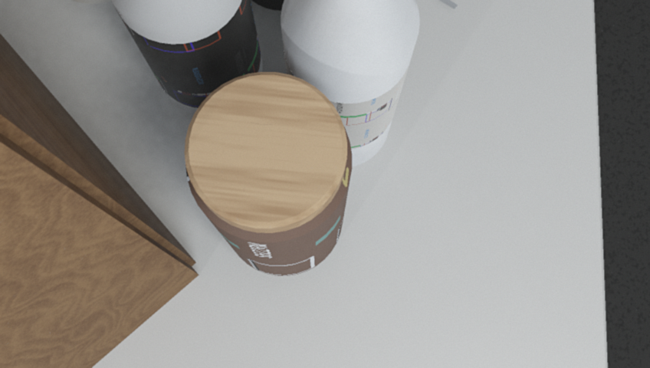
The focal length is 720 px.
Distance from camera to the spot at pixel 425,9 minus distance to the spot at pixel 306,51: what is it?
The camera's distance to the spot at pixel 425,9 is greater than its distance to the spot at pixel 306,51 by 7 inches.
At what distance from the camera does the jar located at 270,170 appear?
The z-distance from the camera to the jar located at 270,170 is 11 inches.
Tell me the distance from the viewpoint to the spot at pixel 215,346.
Measured from the camera, the spot at pixel 215,346 is 16 inches away.
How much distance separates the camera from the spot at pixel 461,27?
The z-distance from the camera to the spot at pixel 461,27 is 18 inches.
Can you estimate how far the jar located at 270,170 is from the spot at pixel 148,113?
As the crow flies, the spot at pixel 148,113 to the jar located at 270,170 is 8 inches.
